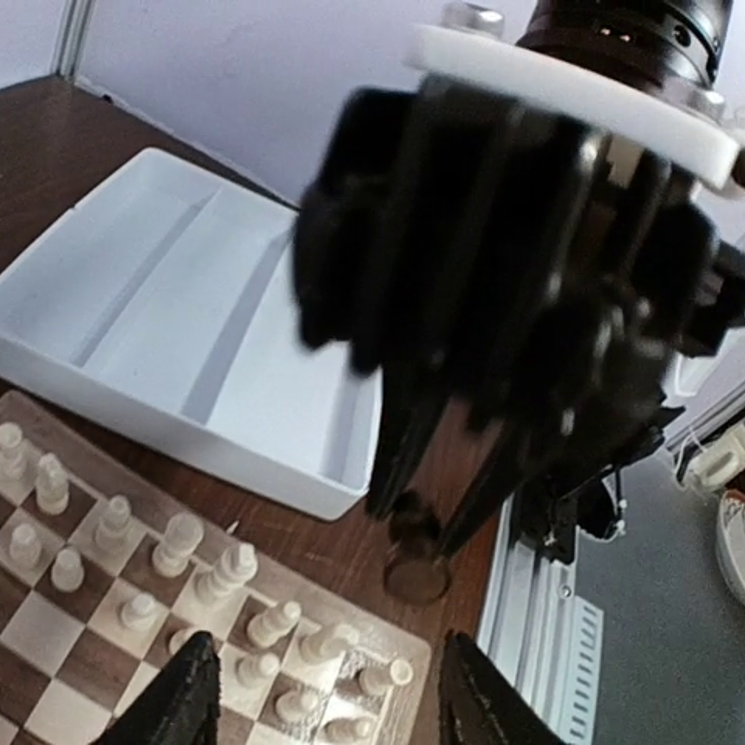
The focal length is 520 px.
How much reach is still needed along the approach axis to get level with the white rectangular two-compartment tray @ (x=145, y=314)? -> 29.1 cm
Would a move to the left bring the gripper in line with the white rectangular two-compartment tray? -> Yes
